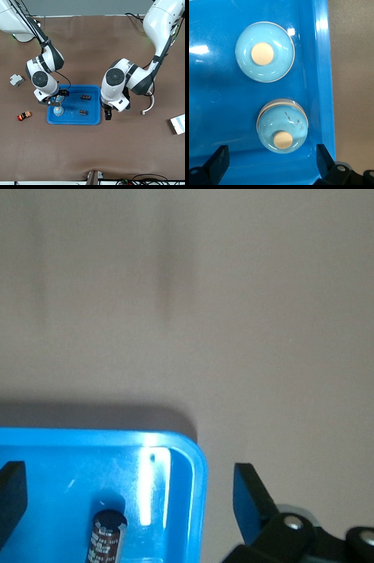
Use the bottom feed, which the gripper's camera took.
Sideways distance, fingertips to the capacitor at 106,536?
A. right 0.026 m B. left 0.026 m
B.
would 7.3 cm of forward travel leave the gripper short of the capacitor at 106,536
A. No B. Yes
B.
